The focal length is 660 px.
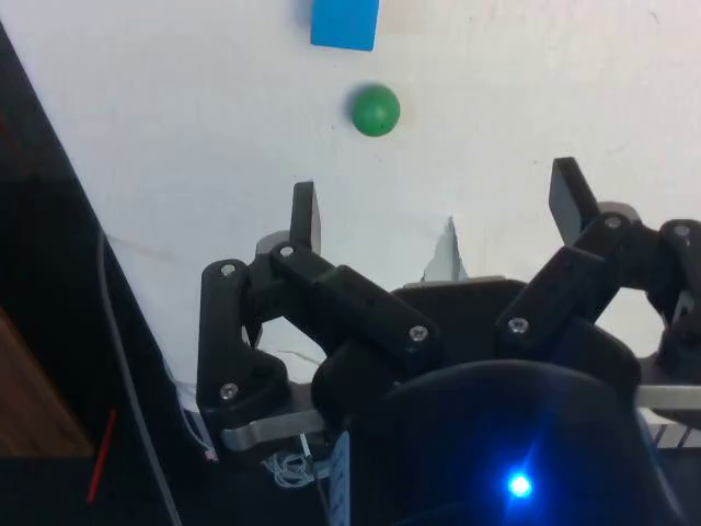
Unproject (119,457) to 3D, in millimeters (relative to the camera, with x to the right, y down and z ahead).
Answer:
(-418, 328, 1204)

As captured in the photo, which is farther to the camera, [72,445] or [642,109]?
[72,445]

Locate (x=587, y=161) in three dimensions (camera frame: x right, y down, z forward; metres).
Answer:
(0.227, -0.109, 0.647)

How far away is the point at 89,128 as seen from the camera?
0.628 meters

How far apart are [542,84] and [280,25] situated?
232 millimetres

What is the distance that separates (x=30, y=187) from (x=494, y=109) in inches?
43.84

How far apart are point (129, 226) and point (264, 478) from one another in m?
0.604

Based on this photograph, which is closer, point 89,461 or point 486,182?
point 486,182

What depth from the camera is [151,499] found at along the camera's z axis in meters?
1.168

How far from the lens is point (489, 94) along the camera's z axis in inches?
23.47

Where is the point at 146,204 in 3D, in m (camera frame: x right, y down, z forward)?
(-0.215, -0.073, 0.695)

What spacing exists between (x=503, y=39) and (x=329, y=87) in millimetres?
153

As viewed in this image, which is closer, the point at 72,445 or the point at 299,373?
the point at 299,373

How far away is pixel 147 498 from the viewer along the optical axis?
3.833 ft

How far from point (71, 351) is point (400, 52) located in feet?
3.287

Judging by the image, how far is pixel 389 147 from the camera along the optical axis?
2.093 feet

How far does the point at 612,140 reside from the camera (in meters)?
0.630

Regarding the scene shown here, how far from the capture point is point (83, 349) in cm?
130.5

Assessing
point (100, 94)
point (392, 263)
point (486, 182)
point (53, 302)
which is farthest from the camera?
point (53, 302)

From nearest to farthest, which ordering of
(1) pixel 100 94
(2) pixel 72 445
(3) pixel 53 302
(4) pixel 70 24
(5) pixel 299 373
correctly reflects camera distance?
(4) pixel 70 24
(1) pixel 100 94
(5) pixel 299 373
(2) pixel 72 445
(3) pixel 53 302

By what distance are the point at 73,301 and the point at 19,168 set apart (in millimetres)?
311

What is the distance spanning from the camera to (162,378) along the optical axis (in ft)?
3.161

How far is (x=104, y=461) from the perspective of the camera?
1.190m
